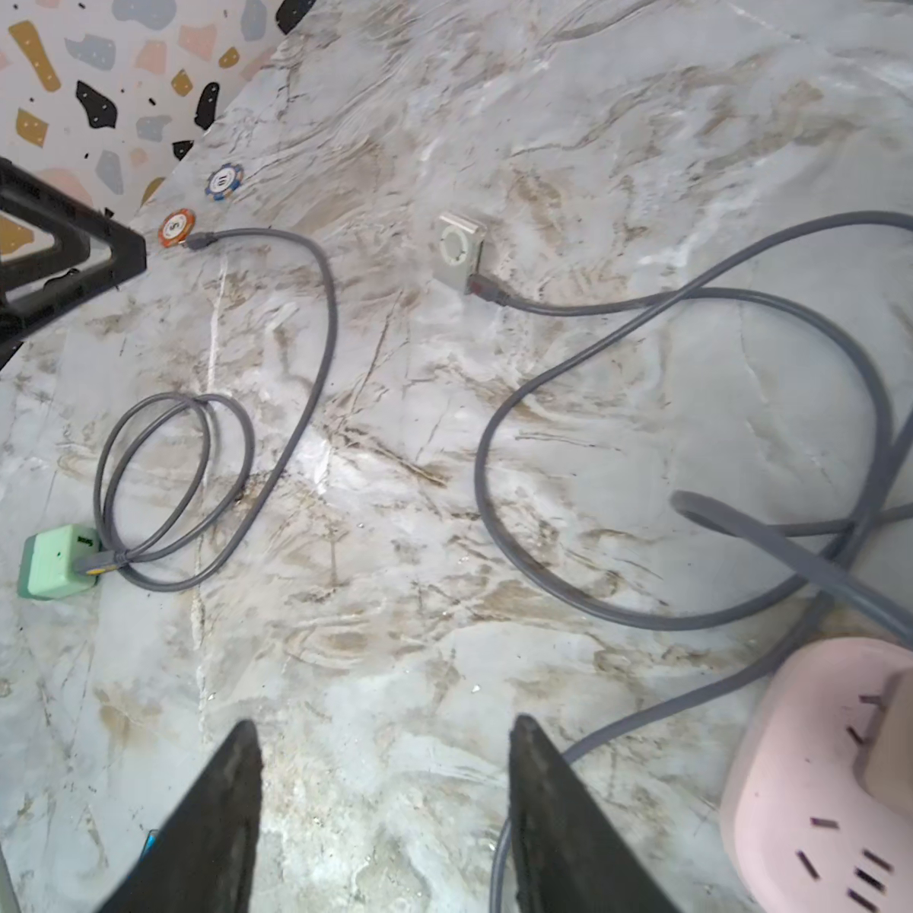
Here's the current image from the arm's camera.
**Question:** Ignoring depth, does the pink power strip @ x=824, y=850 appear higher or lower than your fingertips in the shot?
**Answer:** Lower

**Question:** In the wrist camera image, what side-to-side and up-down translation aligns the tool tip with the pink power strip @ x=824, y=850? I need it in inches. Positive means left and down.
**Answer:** [-5.5, 3.6]

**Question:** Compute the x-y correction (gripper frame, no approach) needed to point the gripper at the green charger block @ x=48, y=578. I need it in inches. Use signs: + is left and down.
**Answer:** [8.9, 5.3]

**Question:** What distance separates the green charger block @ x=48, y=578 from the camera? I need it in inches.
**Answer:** 13.4

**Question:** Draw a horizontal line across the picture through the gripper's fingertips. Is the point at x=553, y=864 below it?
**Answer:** Yes

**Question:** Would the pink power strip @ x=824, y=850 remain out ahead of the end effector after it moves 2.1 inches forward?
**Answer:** No

